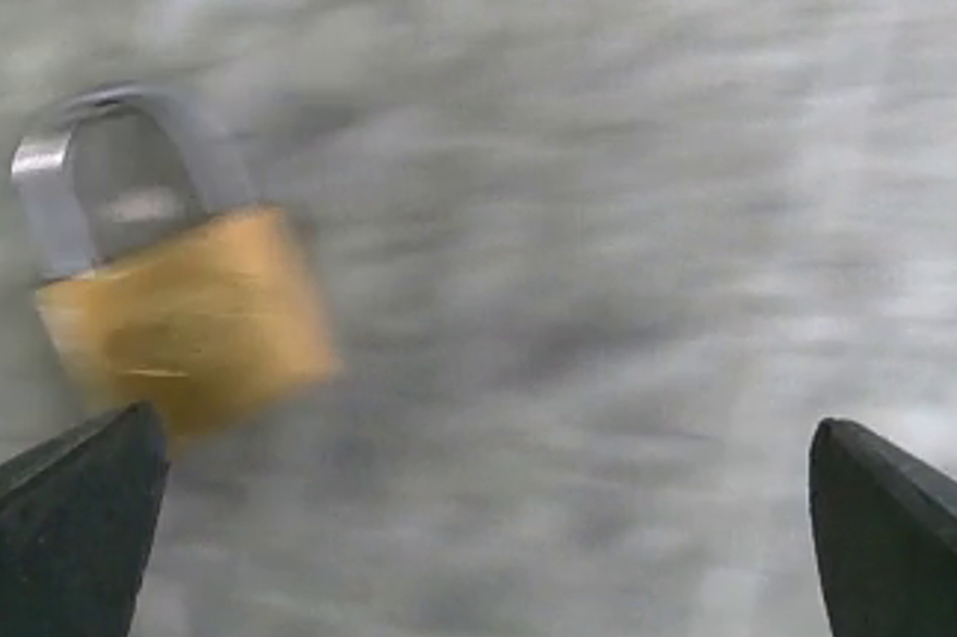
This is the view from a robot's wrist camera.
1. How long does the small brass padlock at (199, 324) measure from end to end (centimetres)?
5.9
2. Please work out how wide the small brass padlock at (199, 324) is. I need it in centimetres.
4.0
